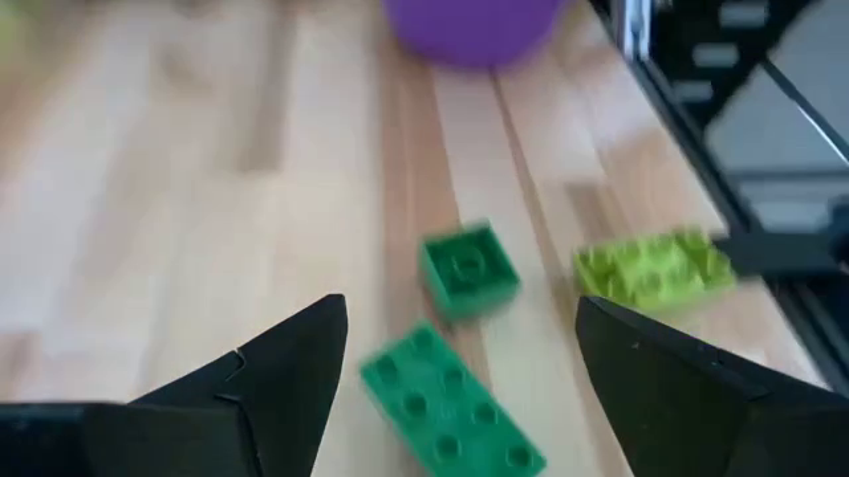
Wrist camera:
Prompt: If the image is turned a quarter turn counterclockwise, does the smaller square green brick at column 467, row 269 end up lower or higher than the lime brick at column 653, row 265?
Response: lower

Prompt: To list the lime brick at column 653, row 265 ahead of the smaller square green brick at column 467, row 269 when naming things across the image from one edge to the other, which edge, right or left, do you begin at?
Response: right

